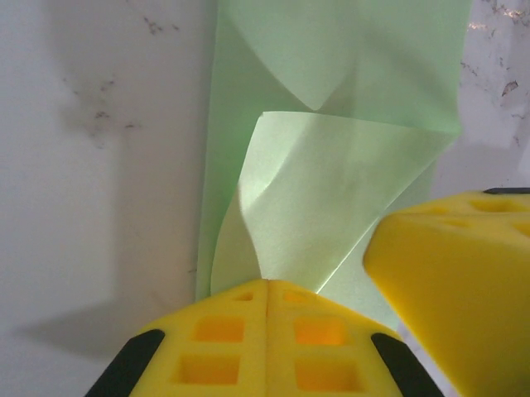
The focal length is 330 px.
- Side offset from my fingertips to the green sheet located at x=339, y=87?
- Right 2.0 cm.
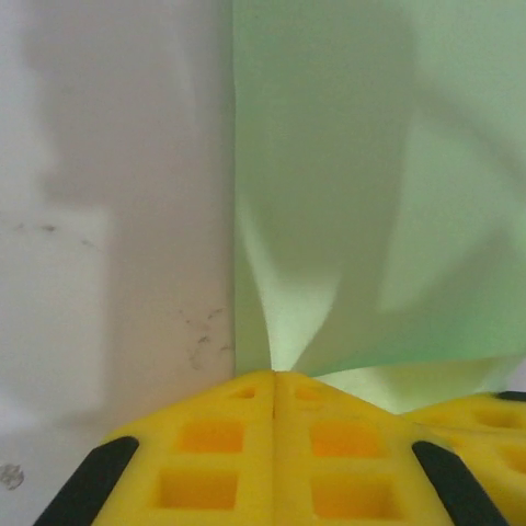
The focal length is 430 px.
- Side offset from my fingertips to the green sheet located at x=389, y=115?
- Right 2.4 cm.
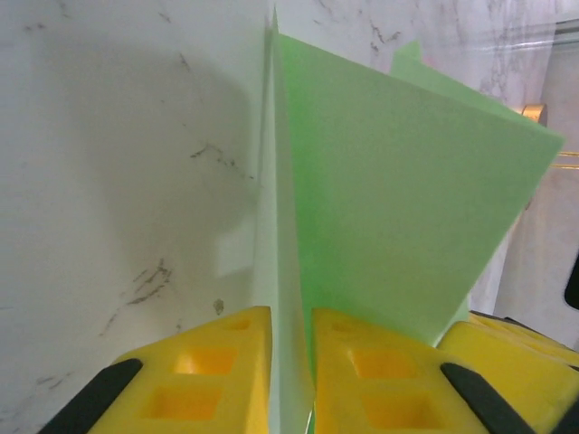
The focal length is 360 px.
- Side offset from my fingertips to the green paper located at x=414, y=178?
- Right 3.0 cm.
